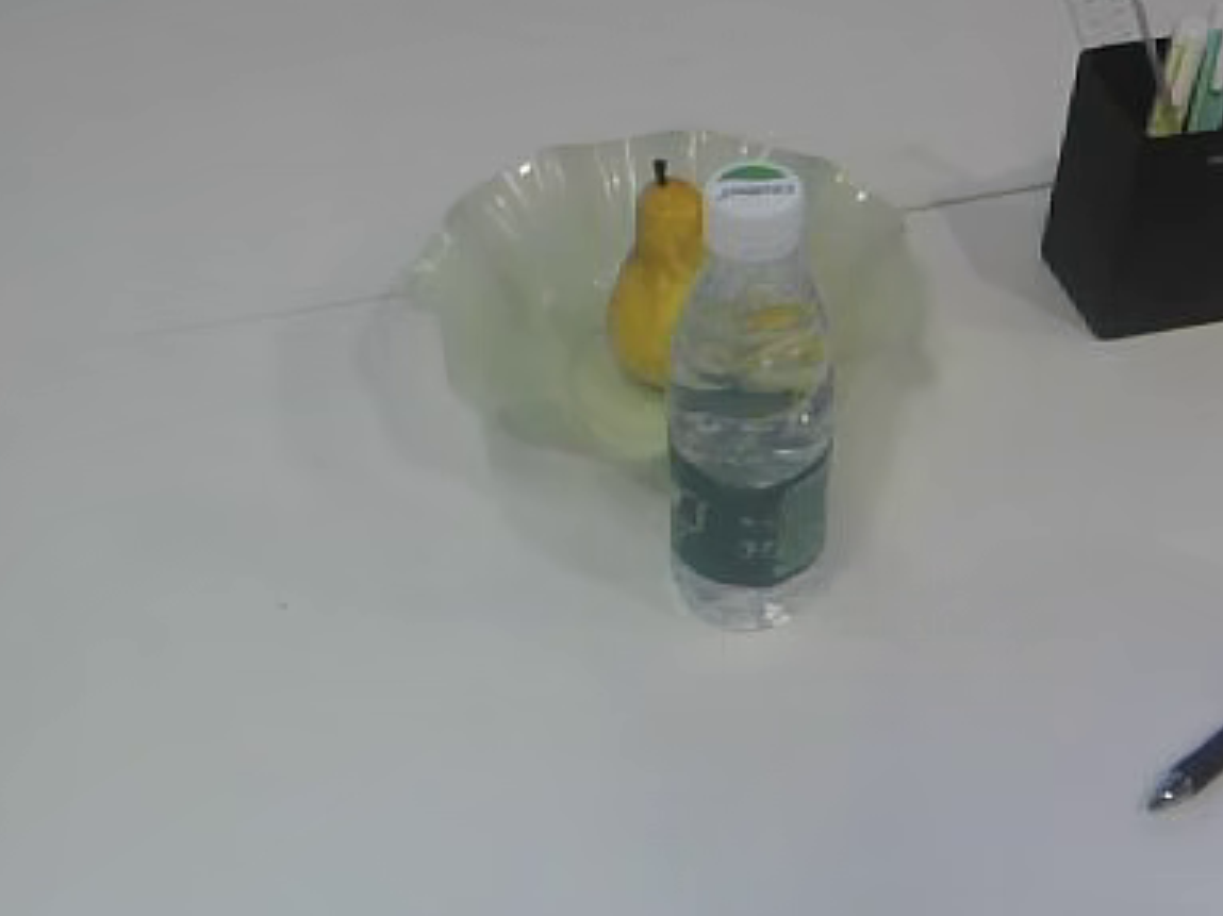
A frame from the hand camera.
Q: Let's figure out how wide the bottle is.
A: ~0.056 metres
Q: Estimate the distance from the camera to the bottle.
A: ~0.524 metres
